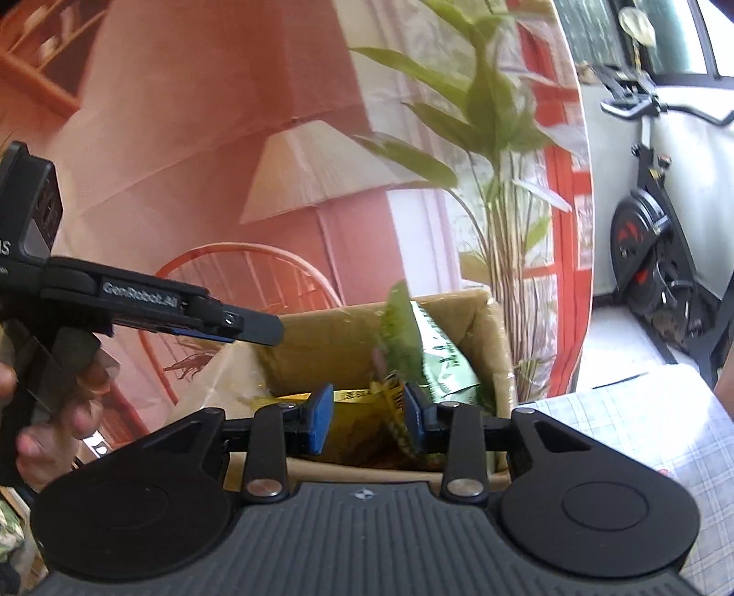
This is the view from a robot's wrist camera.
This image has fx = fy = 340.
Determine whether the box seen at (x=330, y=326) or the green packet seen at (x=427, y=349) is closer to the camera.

the green packet

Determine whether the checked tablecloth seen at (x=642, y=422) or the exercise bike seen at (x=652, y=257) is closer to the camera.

the checked tablecloth

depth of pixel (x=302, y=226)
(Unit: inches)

19.9 inches

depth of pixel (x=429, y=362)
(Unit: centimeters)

22.6 centimeters

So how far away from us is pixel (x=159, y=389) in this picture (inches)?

24.4 inches

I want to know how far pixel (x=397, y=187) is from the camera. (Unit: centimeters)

49.1 centimeters

